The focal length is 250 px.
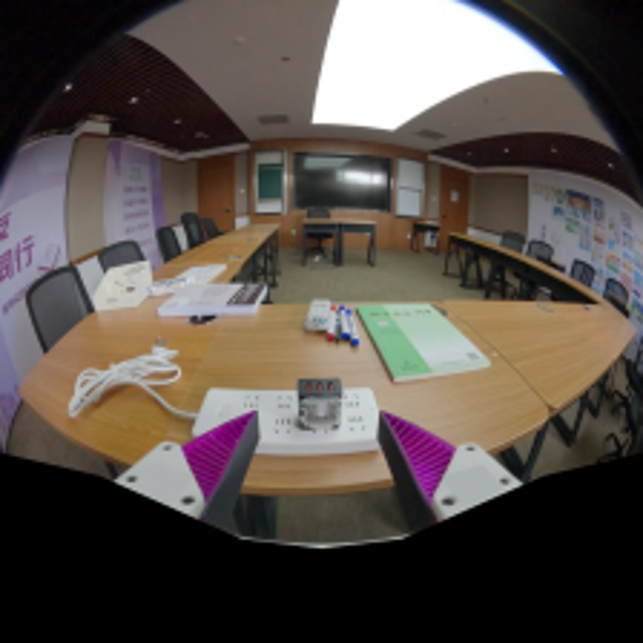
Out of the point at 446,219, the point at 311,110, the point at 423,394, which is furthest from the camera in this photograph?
the point at 446,219

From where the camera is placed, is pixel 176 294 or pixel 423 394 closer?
pixel 423 394

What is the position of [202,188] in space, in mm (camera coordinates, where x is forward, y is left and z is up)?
(4835, 2818, 3125)

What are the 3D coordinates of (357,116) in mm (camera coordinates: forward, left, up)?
(3023, -579, 3320)

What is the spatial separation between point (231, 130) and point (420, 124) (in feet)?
11.30

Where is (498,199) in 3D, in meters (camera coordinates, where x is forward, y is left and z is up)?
(4.502, -4.385, 3.009)

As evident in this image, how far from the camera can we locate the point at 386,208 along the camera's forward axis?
5517 millimetres

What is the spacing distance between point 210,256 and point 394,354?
3.998ft

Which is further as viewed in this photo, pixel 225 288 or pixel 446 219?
pixel 446 219

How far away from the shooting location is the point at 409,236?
590.3 centimetres

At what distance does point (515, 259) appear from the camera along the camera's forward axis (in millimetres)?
2190

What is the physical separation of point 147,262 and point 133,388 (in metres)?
0.60

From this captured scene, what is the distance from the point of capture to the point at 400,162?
502.1 cm

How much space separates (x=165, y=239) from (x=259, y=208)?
397.9 centimetres

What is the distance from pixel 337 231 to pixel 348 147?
272.8cm

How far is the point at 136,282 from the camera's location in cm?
66.2

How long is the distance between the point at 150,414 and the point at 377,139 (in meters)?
6.14

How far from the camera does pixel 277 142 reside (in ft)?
14.94

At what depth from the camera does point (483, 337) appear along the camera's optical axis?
19.51 inches

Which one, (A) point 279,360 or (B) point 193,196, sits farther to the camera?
(B) point 193,196

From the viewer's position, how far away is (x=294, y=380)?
37.9 cm

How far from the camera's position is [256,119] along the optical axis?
10.133 feet

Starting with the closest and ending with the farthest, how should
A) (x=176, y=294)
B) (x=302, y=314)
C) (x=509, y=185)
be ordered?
(x=302, y=314), (x=176, y=294), (x=509, y=185)
